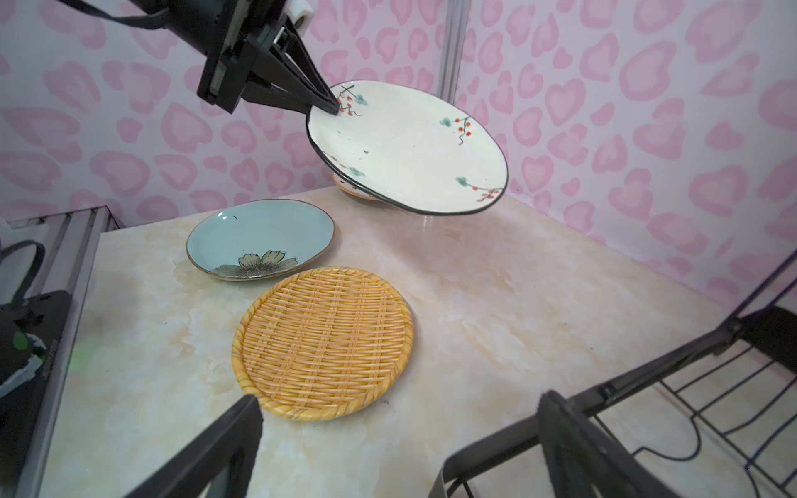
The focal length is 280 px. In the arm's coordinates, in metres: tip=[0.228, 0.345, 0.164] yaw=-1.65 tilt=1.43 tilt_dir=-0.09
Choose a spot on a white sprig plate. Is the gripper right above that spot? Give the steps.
White sprig plate: pixel (410, 150)
Going straight down, the gripper lands: below the image
Offset right in the image ≈ 0.018 m
Offset up in the image ≈ 0.234 m
Image right, in the arm's axes = (cos(yaw), sin(yaw)) = (cos(-1.65), sin(-1.65)) = (-0.079, -0.997)
Image up, in the arm's axes = (-sin(yaw), cos(yaw)) = (0.997, -0.079)
Move = offset right · image right + offset up · image up = 0.018 · (-0.079, -0.997) + 0.234 · (0.997, -0.079) = (0.232, -0.036) m
New position = tip + move = (0.228, 0.345) + (0.232, -0.036) = (0.460, 0.309) m
Distance to move = √(0.232² + (-0.036)²) = 0.235 m
Lined up (within 0.02 m)? 0.235 ≥ 0.02, so no
